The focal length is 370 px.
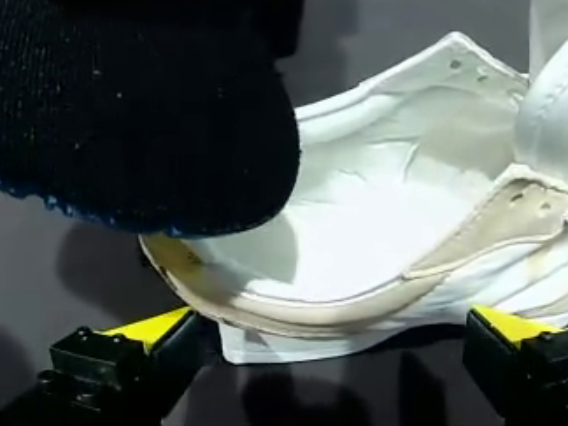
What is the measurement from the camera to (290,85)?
0.276 m

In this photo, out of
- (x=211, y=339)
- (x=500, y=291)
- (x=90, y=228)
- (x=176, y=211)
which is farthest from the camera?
(x=90, y=228)

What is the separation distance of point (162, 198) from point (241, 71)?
4.2 centimetres

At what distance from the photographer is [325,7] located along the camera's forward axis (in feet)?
1.071

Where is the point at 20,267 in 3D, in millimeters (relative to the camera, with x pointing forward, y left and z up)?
(231, 203, -46)

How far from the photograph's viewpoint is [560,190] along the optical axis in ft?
0.295

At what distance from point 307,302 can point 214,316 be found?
0.106 ft

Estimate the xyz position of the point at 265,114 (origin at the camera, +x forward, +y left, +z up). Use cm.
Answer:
(9.5, 0.5, 2.6)

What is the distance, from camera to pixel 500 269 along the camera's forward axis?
0.352ft

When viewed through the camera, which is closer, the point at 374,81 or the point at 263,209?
the point at 263,209

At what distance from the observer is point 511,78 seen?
115 millimetres

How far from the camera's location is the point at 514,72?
0.114m

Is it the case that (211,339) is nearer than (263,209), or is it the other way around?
(263,209)

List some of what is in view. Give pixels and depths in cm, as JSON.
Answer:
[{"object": "insole", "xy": [63, 60], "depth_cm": 5.2}]

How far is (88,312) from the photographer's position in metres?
0.208

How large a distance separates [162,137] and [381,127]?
0.103 meters

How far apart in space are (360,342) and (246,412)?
6.9cm

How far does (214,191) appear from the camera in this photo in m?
0.077
